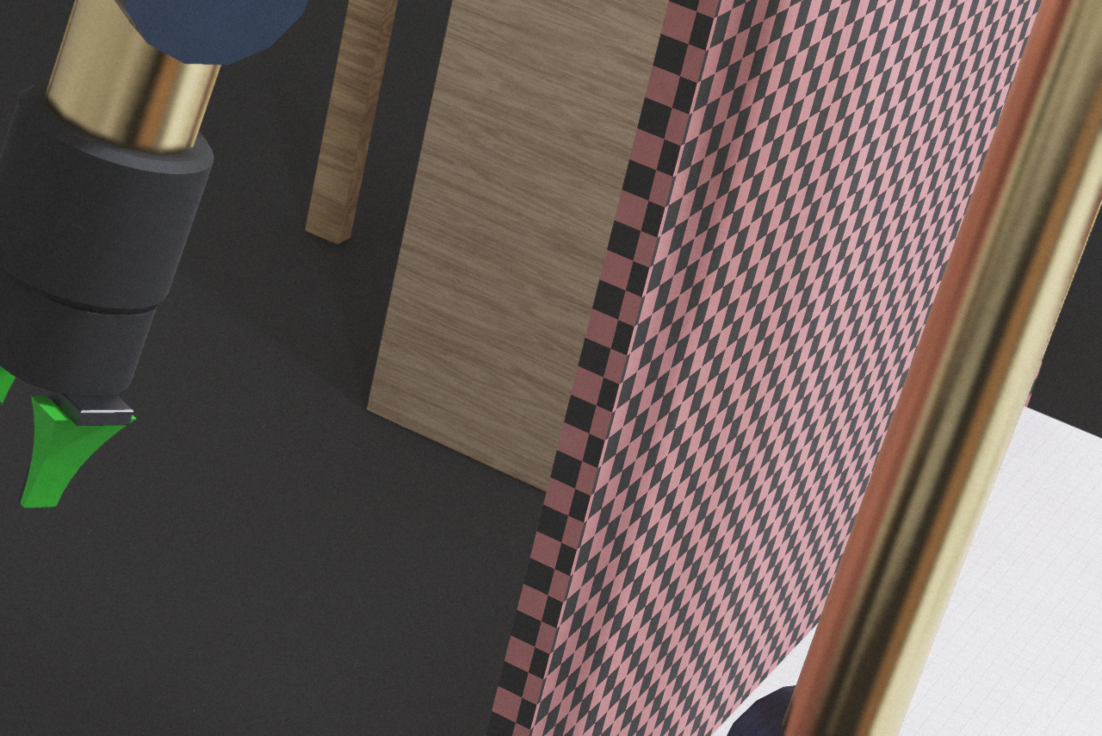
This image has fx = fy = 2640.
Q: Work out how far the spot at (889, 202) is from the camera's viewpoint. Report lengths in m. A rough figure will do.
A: ~1.4m
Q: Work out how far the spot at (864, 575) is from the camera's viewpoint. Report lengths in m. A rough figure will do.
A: ~1.2m
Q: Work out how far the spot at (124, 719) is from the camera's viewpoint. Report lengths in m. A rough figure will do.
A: ~2.5m
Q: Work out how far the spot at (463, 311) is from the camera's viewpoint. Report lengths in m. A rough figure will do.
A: ~3.0m
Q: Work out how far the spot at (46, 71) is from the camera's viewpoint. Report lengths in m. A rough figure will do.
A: ~3.8m
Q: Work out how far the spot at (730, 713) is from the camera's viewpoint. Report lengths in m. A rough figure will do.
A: ~1.5m
